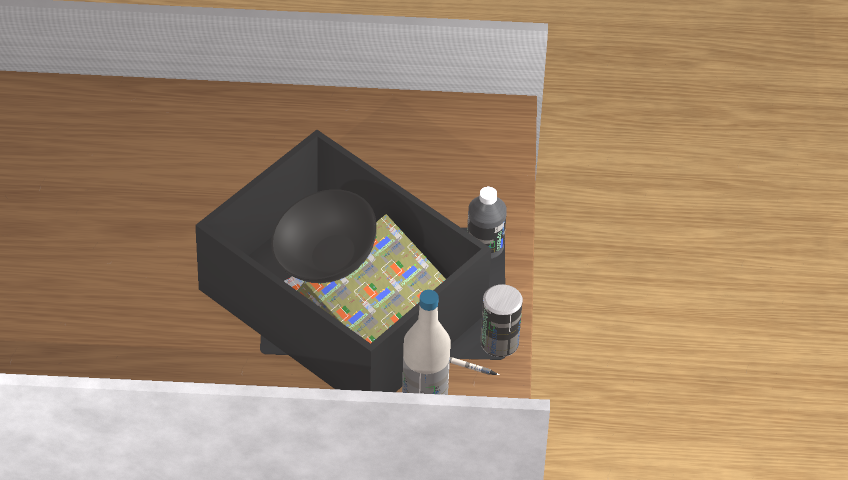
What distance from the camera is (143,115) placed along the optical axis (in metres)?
5.270

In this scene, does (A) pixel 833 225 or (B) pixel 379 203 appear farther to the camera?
(A) pixel 833 225

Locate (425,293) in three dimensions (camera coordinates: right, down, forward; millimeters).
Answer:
(2, 85, 4623)

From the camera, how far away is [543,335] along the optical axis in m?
5.813

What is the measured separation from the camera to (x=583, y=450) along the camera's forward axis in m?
5.629

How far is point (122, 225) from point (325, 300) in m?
0.450

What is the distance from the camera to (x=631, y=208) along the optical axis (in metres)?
6.041

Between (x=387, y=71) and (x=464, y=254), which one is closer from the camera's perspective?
(x=464, y=254)

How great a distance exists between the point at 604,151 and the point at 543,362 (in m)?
0.590

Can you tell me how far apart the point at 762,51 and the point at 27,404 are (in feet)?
8.245

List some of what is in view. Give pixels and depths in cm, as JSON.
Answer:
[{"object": "bottle", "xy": [488, 220], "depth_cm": 499.3}, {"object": "box", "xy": [378, 284], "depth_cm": 491.1}]

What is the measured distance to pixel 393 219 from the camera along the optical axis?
16.407ft

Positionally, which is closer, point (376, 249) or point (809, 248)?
point (376, 249)

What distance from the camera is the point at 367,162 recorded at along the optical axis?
205.09 inches

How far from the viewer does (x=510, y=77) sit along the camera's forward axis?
529.4 cm

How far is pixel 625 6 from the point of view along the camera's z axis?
6429 mm

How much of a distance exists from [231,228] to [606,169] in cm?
136.4

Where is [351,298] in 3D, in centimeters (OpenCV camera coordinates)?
(-12.2, 9.9, 488.4)
